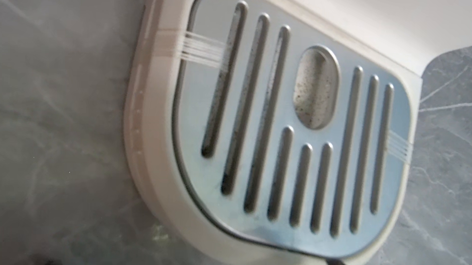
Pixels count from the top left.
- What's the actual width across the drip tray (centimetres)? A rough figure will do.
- My estimate is 7 cm.
